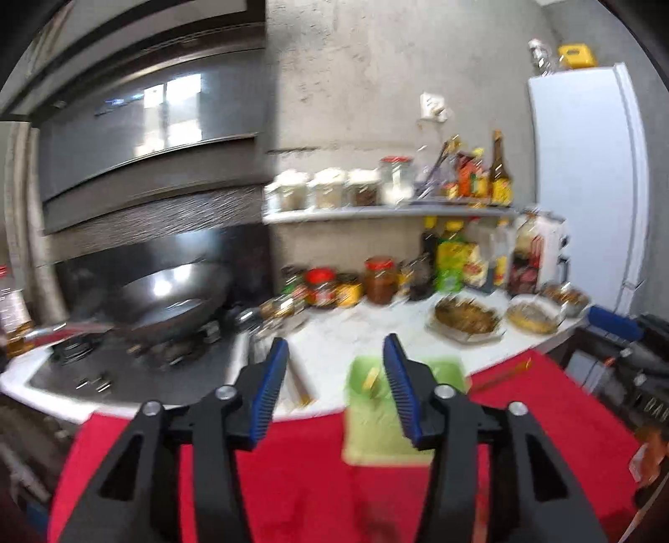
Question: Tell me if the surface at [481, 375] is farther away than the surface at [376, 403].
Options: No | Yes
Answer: Yes

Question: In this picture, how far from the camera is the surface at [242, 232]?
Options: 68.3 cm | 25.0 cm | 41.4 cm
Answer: 68.3 cm

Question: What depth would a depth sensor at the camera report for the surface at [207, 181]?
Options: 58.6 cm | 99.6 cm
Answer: 58.6 cm

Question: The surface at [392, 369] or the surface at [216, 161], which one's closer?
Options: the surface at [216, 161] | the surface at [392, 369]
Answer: the surface at [392, 369]

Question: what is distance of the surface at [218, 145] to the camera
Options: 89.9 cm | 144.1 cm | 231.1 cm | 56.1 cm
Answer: 56.1 cm

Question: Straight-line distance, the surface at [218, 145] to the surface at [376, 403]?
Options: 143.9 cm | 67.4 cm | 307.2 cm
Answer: 67.4 cm

